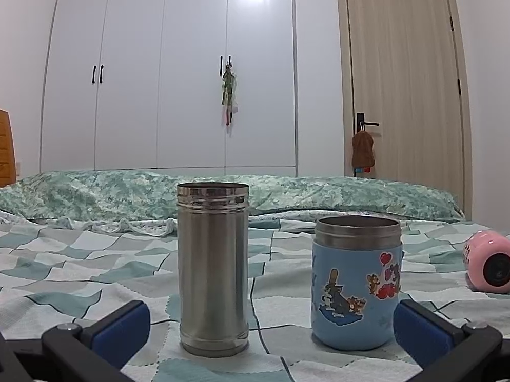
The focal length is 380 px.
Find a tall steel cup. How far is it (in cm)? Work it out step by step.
Location: (214, 269)
Edge pixels: (177, 269), (247, 269)
Span in pixels = 247 - 177 = 70 px
Physical span ≈ 5.9 cm
Distance = focal length × physical span / span in pixels = 380 × 5.9 / 70 = 32.0 cm
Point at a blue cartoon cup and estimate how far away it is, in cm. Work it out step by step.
Location: (355, 283)
Edge pixels: (311, 281), (400, 285)
Span in pixels = √((400 - 311)² + (285 - 281)²) = 89 px
Physical span ≈ 7.9 cm
Distance = focal length × physical span / span in pixels = 380 × 7.9 / 89 = 33.7 cm
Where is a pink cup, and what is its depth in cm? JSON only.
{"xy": [495, 263], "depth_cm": 44.5}
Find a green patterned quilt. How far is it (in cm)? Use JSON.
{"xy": [138, 197], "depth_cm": 123.0}
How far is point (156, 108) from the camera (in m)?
2.295
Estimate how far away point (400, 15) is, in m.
2.342
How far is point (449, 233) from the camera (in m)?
0.910
